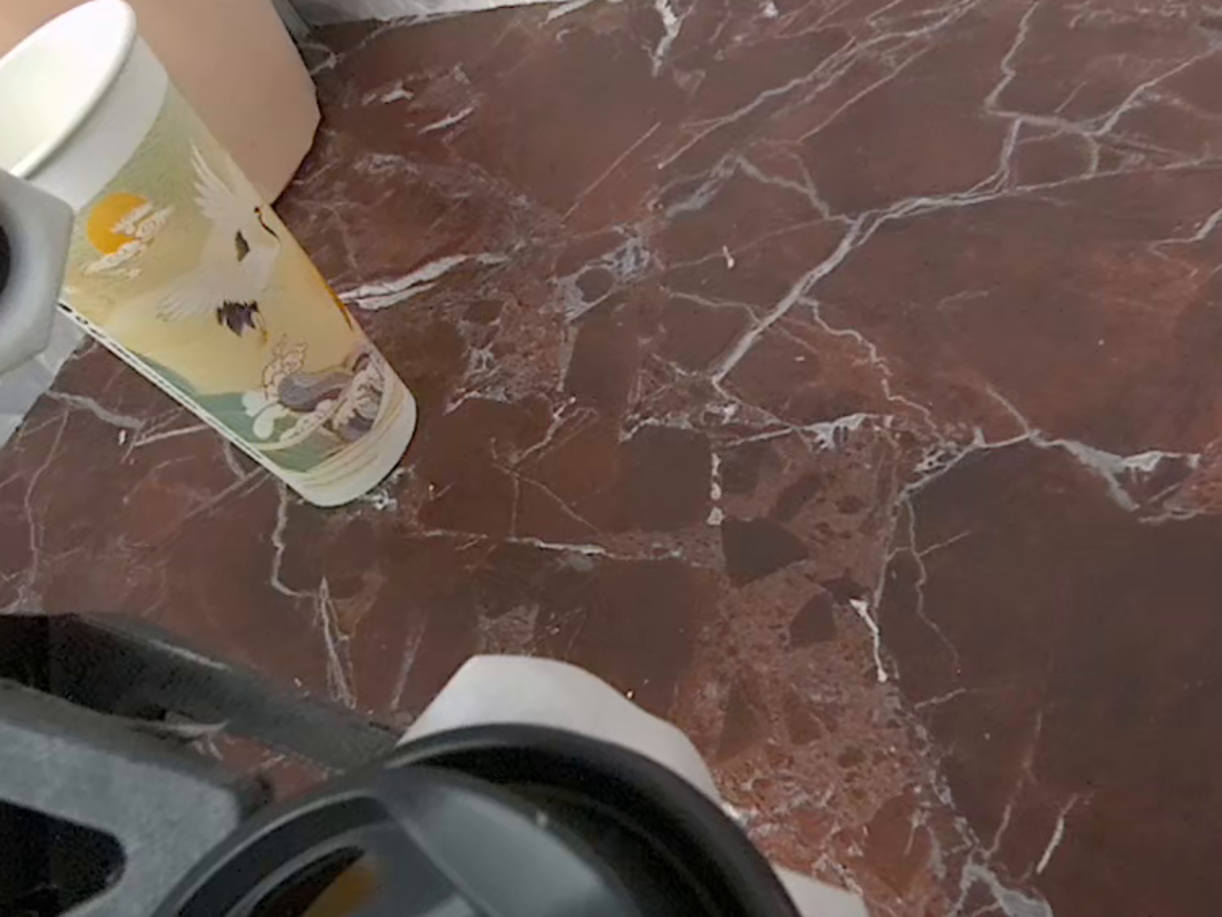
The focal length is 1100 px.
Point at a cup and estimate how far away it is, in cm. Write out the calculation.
Position in the image: (195, 286)
Edge pixels: (96, 337), (270, 210)
Size in pixels = sqrt((270 - 96)^2 + (337 - 210)^2) = 215 px
Actual size: about 6.9 cm
Distance = focal length * actual size / size in pixels = 1100 * 6.9 / 215 = 35.3 cm
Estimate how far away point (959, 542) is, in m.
0.318
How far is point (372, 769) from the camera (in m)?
0.113
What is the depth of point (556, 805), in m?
0.113
